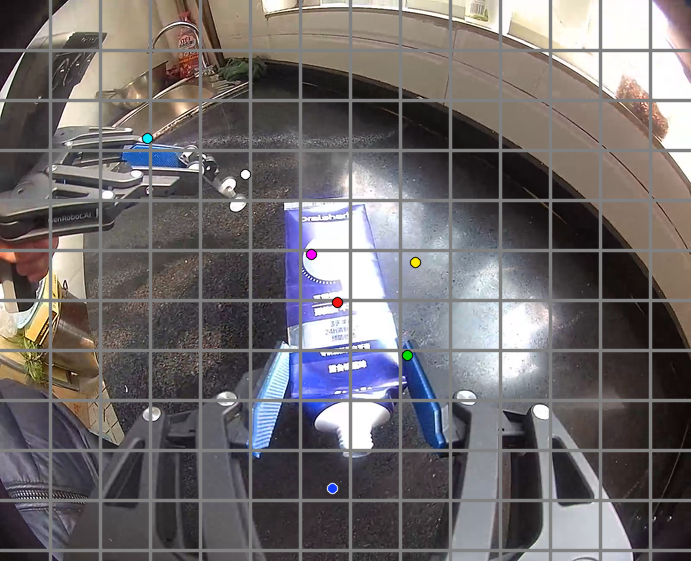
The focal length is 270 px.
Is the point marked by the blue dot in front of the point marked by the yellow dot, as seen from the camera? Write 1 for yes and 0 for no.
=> 1
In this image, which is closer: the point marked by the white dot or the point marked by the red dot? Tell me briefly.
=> The point marked by the red dot sits closer.
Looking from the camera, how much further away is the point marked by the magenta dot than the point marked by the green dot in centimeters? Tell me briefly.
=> It's 3.5 cm farther away.
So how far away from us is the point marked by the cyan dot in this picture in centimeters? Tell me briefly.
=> I'd say 36.9 cm.
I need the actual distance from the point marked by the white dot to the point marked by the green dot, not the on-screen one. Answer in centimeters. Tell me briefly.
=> Roughly 28.4 cm in a straight line.
